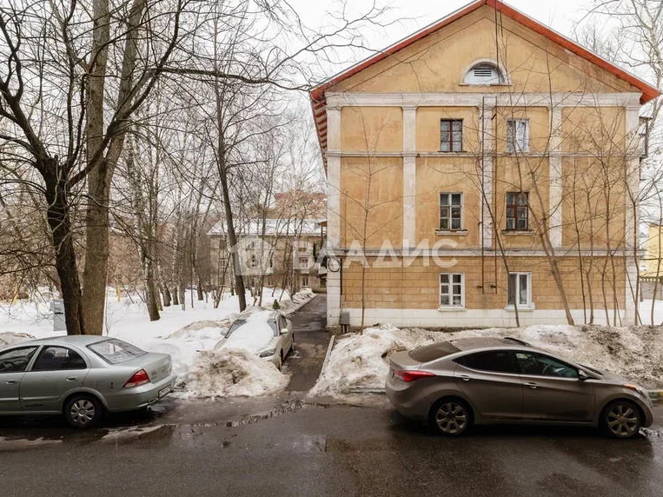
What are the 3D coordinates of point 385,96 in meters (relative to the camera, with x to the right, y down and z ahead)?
(2.09, -5.86, 17.06)

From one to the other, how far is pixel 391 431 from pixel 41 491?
4572mm

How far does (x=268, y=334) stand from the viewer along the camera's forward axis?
11.7m

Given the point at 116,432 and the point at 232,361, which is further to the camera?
the point at 232,361

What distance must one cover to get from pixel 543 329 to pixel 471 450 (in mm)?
7572

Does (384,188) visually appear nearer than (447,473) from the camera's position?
No

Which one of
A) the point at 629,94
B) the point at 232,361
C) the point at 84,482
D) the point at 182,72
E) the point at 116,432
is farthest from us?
the point at 629,94

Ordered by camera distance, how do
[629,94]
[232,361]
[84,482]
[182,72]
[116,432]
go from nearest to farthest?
[84,482] < [116,432] < [182,72] < [232,361] < [629,94]

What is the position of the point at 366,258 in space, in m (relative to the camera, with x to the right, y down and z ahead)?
(1.37, 0.40, 17.09)

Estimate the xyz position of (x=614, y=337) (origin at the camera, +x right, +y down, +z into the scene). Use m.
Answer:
(7.51, 2.36, 11.40)

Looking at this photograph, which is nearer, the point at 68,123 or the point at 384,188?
the point at 68,123

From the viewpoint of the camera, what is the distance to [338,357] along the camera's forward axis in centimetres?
1126

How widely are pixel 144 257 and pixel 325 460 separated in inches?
289

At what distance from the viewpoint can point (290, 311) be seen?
28.2 metres

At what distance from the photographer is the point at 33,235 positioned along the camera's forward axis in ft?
32.1

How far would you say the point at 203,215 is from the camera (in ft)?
106

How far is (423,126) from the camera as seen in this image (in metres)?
17.1

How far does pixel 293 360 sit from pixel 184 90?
24.6ft

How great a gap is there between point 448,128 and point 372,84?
343 cm

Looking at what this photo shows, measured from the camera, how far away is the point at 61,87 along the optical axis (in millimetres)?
8794

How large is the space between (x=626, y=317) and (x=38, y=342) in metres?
19.1

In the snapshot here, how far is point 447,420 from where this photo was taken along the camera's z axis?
6.53 meters

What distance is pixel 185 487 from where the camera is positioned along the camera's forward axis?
4.98 metres
